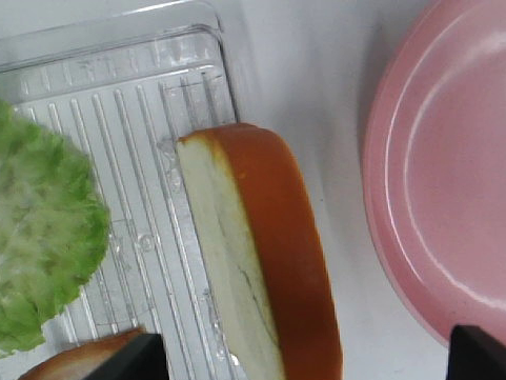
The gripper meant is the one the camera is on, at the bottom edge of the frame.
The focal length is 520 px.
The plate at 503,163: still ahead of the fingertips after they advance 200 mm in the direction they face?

No

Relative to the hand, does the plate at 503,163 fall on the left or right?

right

